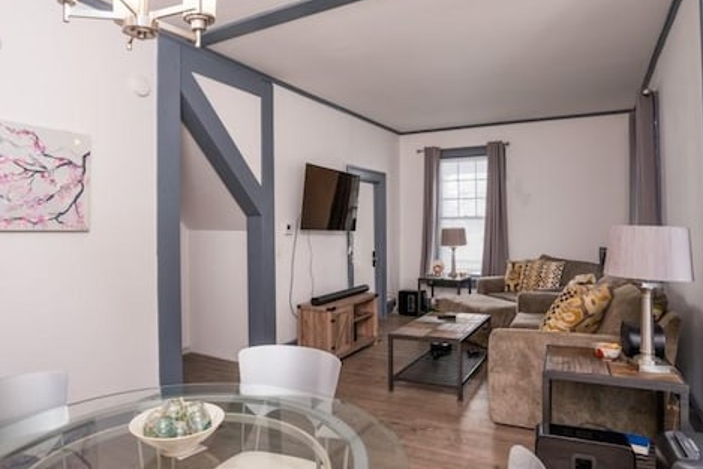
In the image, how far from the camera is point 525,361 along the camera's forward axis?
10.2 ft

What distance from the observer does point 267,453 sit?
1.60 meters

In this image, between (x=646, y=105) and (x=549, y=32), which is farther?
(x=646, y=105)

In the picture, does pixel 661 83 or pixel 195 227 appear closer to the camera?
pixel 661 83

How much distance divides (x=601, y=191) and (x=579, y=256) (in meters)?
0.88

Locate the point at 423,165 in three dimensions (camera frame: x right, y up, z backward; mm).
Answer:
(1070, 1047, -7234)

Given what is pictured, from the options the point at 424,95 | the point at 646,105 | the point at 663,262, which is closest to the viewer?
the point at 663,262

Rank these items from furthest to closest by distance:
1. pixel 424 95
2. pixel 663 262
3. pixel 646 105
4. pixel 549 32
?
pixel 424 95
pixel 646 105
pixel 549 32
pixel 663 262

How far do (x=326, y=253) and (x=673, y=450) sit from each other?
3.92 m

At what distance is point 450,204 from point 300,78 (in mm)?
3413

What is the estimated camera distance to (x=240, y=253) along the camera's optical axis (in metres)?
4.57

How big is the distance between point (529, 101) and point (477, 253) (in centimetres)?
233

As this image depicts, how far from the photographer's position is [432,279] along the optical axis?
6.57m

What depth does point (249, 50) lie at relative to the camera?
3.75 m

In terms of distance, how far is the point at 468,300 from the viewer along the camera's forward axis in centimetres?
527

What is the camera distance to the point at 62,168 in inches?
105

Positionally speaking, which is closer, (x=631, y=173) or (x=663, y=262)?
(x=663, y=262)

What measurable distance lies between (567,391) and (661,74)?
2660 millimetres

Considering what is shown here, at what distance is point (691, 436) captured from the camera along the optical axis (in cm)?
198

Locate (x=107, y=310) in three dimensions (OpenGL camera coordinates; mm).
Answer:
(-1572, -489, -2978)

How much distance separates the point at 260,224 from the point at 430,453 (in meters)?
2.44

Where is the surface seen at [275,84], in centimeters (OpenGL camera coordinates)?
(-75, 146, -457)

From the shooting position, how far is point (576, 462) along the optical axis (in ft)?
7.14
